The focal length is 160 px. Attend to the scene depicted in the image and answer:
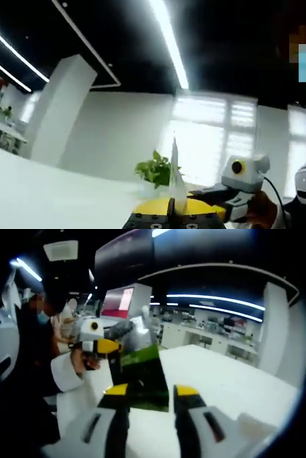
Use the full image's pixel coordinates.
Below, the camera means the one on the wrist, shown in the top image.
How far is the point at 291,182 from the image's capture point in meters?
1.640

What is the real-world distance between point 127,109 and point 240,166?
3200 millimetres

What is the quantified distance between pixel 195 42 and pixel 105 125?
2.449 meters

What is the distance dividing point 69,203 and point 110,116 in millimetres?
3080

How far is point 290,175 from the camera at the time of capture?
1.702m

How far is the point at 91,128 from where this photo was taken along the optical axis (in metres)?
3.422

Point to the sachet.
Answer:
(174, 168)

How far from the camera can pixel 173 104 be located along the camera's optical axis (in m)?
3.084

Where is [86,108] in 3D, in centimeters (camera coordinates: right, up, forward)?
(-173.9, 18.3, 381.2)

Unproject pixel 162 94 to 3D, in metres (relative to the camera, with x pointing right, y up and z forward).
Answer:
(0.206, 0.427, 3.277)

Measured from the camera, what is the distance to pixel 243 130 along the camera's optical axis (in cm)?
242.5

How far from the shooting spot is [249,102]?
8.526 ft

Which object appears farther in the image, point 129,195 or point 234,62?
point 234,62

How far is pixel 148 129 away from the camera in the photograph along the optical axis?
299.0 centimetres

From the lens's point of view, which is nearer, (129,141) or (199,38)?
(199,38)

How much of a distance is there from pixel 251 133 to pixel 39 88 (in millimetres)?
6099

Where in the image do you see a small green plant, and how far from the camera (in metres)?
(157, 168), 1.078 metres

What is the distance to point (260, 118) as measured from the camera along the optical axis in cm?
237.3

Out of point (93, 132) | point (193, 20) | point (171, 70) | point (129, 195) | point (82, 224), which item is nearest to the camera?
point (82, 224)
